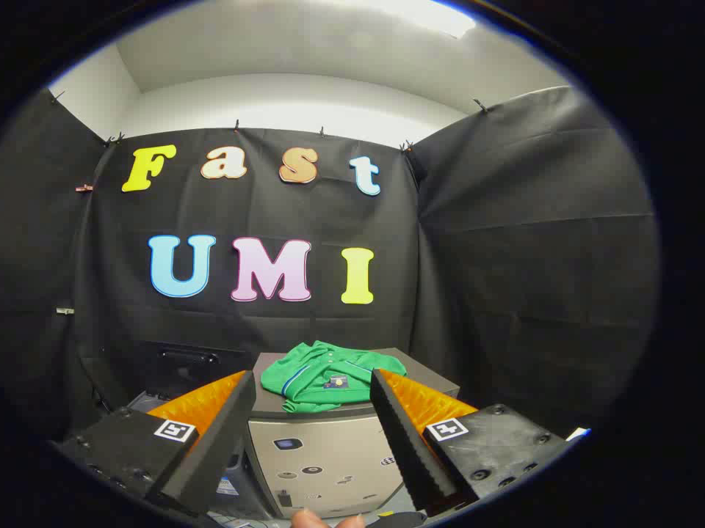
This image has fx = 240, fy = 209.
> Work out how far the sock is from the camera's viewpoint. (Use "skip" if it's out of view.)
skip
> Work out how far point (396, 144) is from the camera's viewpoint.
1328 mm
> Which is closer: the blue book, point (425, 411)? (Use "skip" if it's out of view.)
skip
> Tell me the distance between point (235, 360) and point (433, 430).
611 mm
